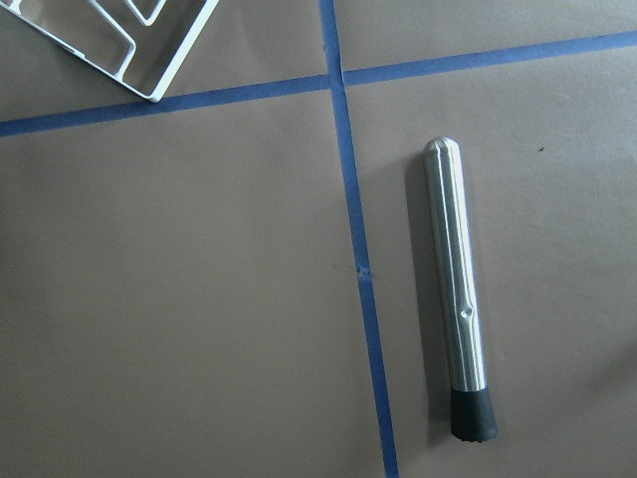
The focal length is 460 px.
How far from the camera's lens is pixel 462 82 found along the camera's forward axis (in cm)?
31.9

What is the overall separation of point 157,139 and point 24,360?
7.14 inches

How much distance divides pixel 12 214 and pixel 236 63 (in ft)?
0.603

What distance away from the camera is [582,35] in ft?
1.045

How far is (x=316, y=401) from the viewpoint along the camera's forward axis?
0.335 metres

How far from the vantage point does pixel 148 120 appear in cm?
31.3

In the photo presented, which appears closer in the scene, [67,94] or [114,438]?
[67,94]

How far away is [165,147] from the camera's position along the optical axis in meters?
0.315

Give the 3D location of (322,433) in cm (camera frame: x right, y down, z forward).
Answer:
(0.3, 14.0, 33.8)

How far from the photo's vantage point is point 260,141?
1.040 ft

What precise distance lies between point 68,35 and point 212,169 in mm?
127

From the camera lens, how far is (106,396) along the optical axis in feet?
1.077

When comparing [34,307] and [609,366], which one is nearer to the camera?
[34,307]

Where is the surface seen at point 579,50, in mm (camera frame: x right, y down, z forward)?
(181, -133, 319)

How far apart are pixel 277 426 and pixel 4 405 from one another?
0.194 m

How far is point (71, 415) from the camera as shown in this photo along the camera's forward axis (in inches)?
12.93

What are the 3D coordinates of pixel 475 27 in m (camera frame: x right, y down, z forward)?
(0.107, -0.146, 0.315)

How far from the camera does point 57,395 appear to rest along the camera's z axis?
0.327 meters

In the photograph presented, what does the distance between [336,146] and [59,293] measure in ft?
0.713

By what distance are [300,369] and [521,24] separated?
28.5cm

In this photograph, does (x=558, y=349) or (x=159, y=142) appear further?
(x=558, y=349)
